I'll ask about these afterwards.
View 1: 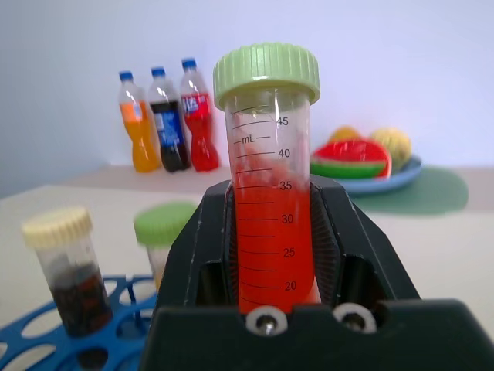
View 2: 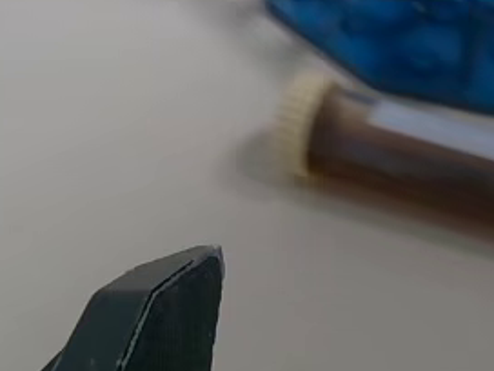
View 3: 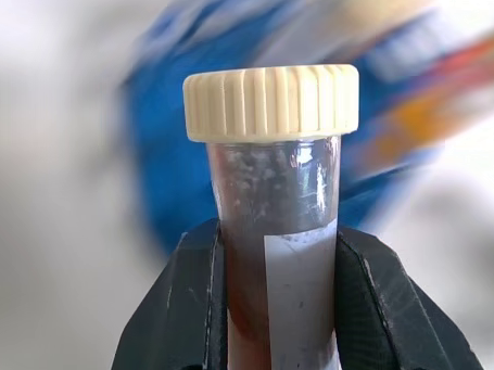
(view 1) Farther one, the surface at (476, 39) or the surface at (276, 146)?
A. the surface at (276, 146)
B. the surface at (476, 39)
B
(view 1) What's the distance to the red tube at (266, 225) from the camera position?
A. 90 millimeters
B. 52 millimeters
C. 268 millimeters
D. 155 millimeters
A
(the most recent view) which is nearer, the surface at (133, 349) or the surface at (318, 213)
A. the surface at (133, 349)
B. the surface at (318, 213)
A
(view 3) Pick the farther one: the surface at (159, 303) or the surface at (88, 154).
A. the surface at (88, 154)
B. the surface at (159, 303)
A
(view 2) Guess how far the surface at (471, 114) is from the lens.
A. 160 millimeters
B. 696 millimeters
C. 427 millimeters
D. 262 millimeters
D
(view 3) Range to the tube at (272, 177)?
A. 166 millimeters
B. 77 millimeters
B
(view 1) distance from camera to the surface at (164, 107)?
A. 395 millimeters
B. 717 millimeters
B
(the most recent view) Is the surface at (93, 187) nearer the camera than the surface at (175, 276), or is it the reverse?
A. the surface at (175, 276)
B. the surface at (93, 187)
A
